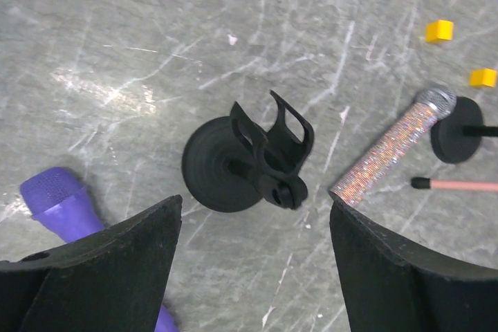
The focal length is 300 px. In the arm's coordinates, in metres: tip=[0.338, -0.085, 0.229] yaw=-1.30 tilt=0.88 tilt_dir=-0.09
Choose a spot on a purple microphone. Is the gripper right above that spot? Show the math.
Purple microphone: pixel (55, 196)
Spot straight below the gripper: (191, 168)
Error right in the image ≈ -0.124 m
Error up in the image ≈ -0.020 m
Image right, in the arm's axes = (cos(yaw), sin(yaw)) = (cos(-1.30), sin(-1.30)) = (0.267, -0.964)
Image up, in the arm's axes = (-sin(yaw), cos(yaw)) = (0.964, 0.267)
Move = error right × image right + error up × image up = -0.124 × (0.267, -0.964) + (-0.020) × (0.964, 0.267) = (-0.052, 0.114) m
Target = tip + move = (0.338, -0.085) + (-0.052, 0.114) = (0.286, 0.029) m
Length of the move = √((-0.052)² + 0.114²) = 0.125 m
Lined up (within 0.02 m)? 0.125 ≥ 0.02, so no
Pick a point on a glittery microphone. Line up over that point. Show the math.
Glittery microphone: pixel (432, 107)
Spot straight below the gripper: (191, 168)
Error right in the image ≈ 0.326 m
Error up in the image ≈ 0.082 m
Image right, in the arm's axes = (cos(yaw), sin(yaw)) = (cos(-1.30), sin(-1.30)) = (0.267, -0.964)
Image up, in the arm's axes = (-sin(yaw), cos(yaw)) = (0.964, 0.267)
Move = error right × image right + error up × image up = 0.326 × (0.267, -0.964) + 0.082 × (0.964, 0.267) = (0.166, -0.292) m
Target = tip + move = (0.338, -0.085) + (0.166, -0.292) = (0.504, -0.377) m
Length of the move = √(0.166² + (-0.292)²) = 0.336 m
Lined up before the move (within 0.02 m)? 0.336 ≥ 0.02, so no
